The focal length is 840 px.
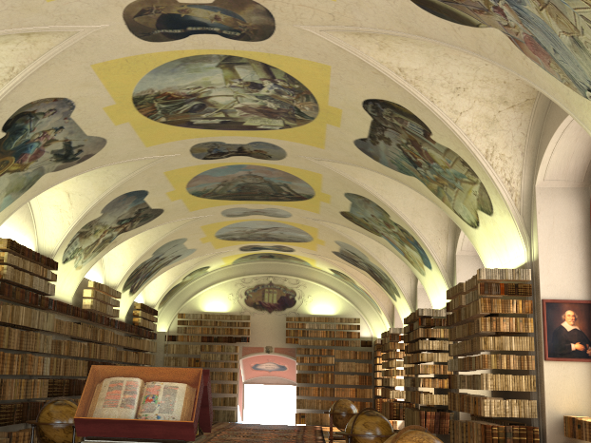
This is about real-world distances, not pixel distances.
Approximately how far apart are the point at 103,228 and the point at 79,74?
10212mm

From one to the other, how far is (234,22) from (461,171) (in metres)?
5.24

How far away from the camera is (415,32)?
12.0m

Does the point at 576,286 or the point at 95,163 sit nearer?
the point at 576,286

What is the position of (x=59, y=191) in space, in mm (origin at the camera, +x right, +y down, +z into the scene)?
(-6188, -782, 21748)

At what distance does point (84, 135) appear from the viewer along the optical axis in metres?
17.7

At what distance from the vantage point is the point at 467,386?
15860 millimetres

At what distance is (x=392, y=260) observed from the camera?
29870mm

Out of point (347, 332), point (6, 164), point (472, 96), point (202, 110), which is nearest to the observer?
point (472, 96)

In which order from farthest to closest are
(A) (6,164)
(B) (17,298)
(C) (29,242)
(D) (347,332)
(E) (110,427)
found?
1. (D) (347,332)
2. (C) (29,242)
3. (B) (17,298)
4. (A) (6,164)
5. (E) (110,427)

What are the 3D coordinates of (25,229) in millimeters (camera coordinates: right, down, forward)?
(-7055, 214, 21644)

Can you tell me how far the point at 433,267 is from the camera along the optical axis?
23199mm

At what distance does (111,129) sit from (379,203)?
7.79m

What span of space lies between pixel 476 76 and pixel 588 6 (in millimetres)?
4780

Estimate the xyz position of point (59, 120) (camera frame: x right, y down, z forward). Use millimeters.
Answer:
(-4671, -2001, 16370)

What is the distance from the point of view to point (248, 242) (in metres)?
35.1

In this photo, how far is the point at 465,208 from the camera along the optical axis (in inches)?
680

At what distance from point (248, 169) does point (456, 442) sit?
31.4ft

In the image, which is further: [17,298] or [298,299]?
[298,299]

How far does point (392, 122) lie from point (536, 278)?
3.87m

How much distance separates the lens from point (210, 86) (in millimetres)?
16484

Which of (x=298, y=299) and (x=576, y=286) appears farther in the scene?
(x=298, y=299)

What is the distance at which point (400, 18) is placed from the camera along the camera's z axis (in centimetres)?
1179
